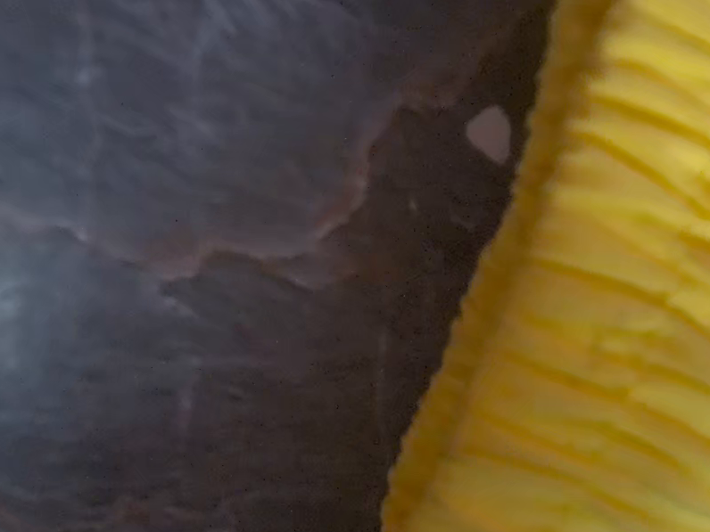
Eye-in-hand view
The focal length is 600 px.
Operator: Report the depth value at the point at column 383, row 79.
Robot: Looks like 0.071m.
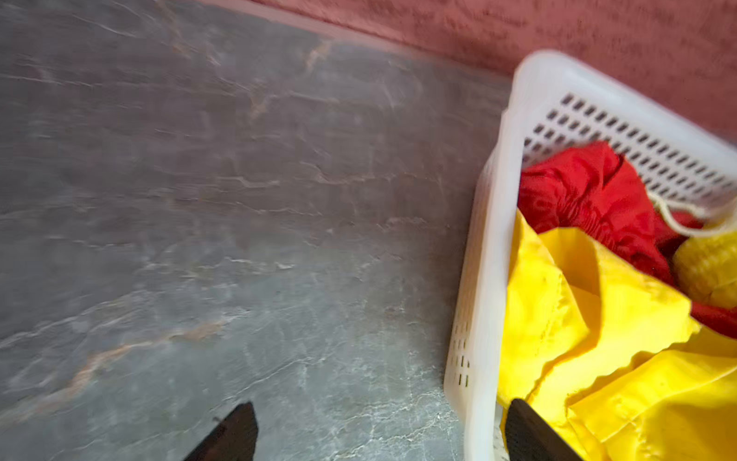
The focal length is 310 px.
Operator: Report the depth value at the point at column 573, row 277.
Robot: Looks like 0.160m.
